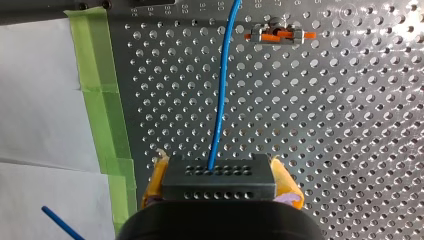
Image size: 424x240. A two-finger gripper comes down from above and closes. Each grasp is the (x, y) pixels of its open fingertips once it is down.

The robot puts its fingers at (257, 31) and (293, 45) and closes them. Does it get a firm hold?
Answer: No

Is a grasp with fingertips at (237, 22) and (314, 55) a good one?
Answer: Yes

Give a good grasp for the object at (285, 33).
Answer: [[275, 59], [280, 9]]

